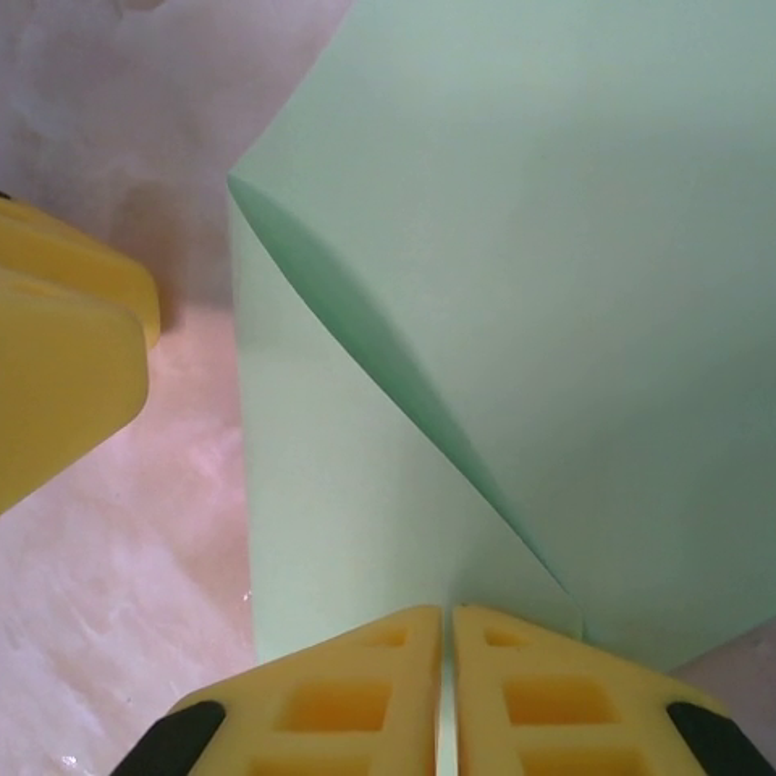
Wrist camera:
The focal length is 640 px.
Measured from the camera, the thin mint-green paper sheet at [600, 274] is 8.0 cm away.
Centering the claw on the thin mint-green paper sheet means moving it 1.9 cm right and 5.1 cm up.
